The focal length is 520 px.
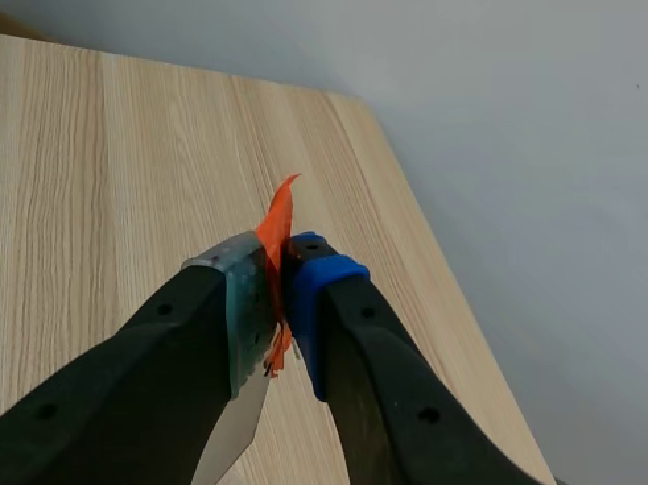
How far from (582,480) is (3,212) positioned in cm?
141.8

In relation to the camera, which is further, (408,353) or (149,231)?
(149,231)

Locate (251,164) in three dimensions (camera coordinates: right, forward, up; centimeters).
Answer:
(-8.9, 63.6, 9.6)

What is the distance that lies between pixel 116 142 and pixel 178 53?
37.0cm

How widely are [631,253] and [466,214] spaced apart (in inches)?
11.03

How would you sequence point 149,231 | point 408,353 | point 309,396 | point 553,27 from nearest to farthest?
1. point 408,353
2. point 309,396
3. point 149,231
4. point 553,27

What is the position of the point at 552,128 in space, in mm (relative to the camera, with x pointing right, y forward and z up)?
(344, 770, 172)

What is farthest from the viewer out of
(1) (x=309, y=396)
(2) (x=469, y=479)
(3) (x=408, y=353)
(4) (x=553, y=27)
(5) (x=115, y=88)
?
(4) (x=553, y=27)

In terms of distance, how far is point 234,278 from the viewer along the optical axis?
0.341 feet

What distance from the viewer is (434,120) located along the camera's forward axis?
0.819m

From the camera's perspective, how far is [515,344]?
1072mm

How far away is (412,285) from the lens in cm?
61.9

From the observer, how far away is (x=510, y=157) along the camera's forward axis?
2.691 feet

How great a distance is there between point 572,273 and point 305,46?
607mm

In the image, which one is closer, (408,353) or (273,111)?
(408,353)

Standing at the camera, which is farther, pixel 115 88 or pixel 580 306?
pixel 580 306

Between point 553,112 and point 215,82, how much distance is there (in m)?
0.490

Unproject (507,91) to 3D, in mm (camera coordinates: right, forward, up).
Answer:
(270, 755, 223)

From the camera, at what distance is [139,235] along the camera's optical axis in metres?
0.505

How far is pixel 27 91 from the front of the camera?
0.558 metres

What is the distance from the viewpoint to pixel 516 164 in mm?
823

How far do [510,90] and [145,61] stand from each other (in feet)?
1.679

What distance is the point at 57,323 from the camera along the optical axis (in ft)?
1.380
